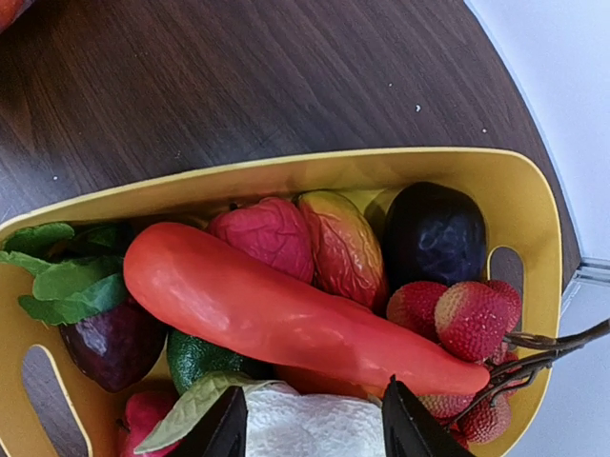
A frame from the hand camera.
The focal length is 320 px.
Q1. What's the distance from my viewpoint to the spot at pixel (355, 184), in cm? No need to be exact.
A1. It's 19 centimetres away.

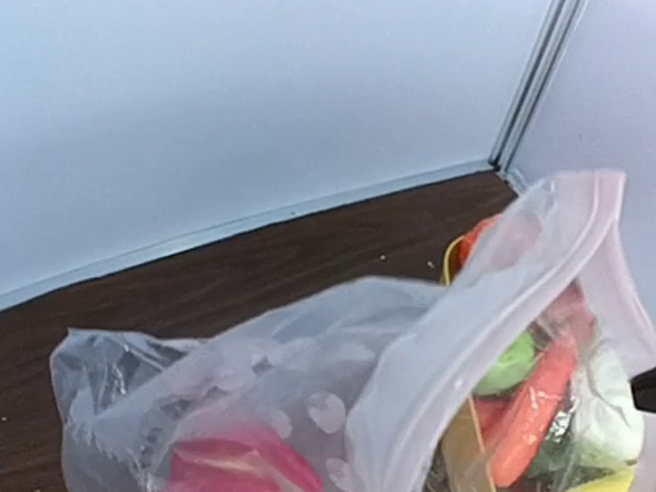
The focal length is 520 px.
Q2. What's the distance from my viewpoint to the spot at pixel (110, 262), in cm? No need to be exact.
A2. It's 56 centimetres away.

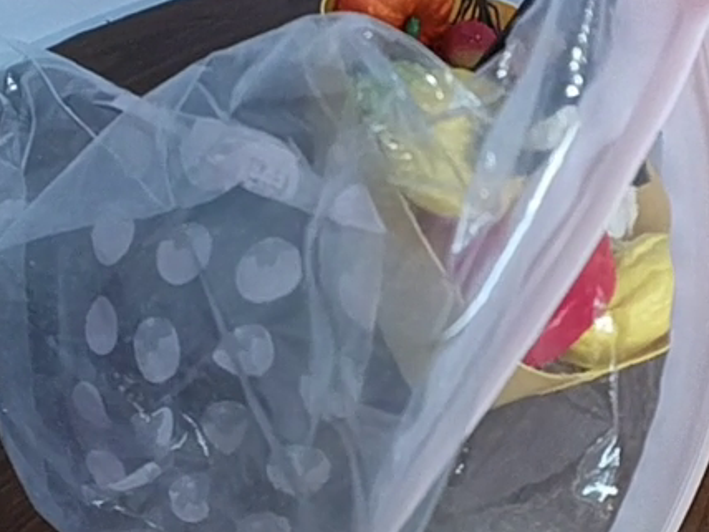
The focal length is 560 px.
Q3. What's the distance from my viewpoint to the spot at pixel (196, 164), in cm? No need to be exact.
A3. It's 19 centimetres away.

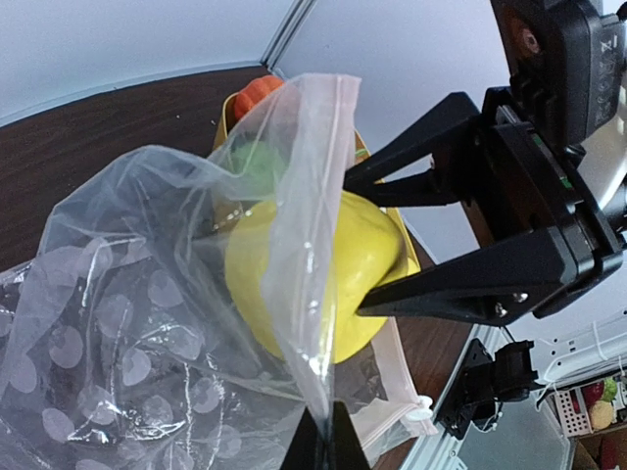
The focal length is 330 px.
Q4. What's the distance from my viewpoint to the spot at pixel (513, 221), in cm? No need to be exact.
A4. It's 13 centimetres away.

